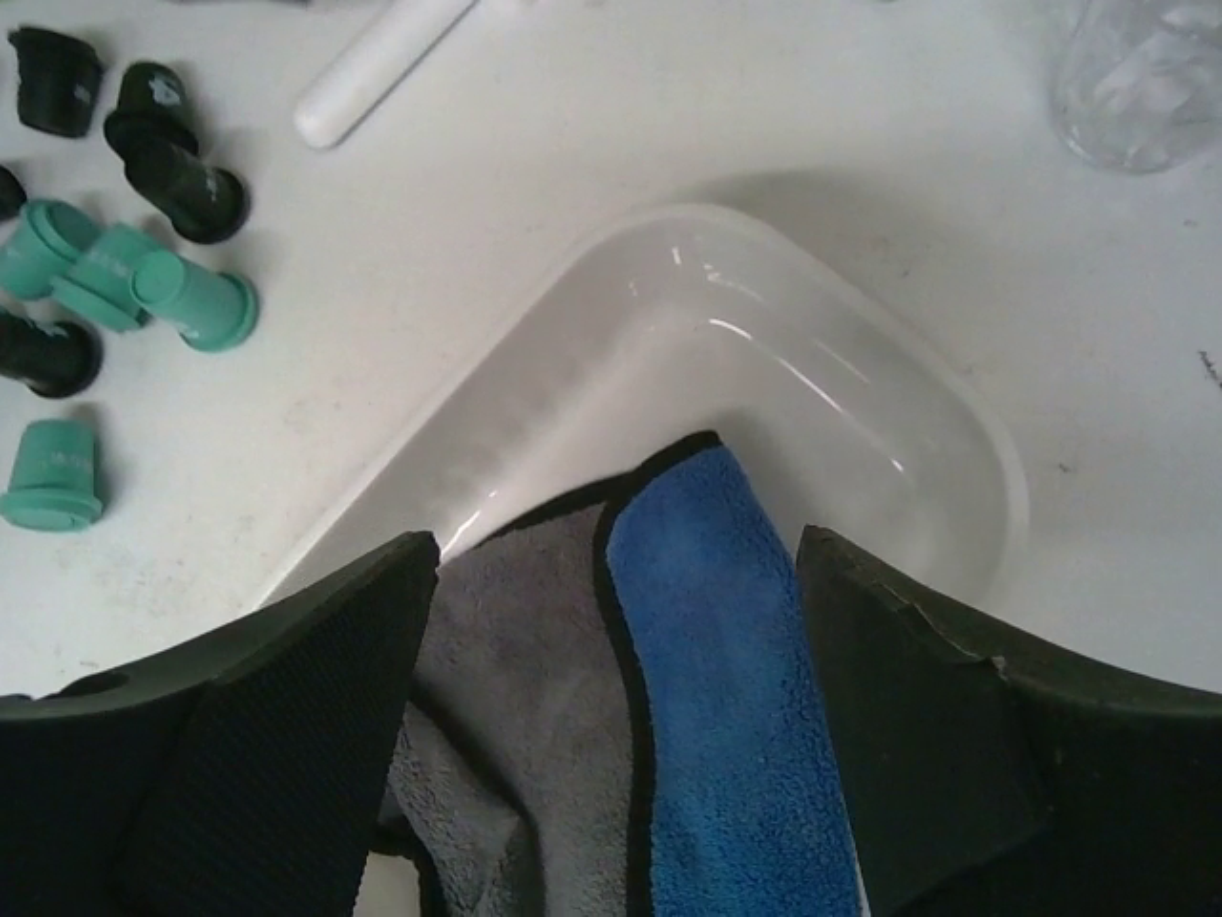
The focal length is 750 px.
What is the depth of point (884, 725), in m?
0.10
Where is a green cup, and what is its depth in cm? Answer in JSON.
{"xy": [52, 486], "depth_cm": 30.9}
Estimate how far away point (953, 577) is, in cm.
25.7
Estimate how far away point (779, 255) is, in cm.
22.3
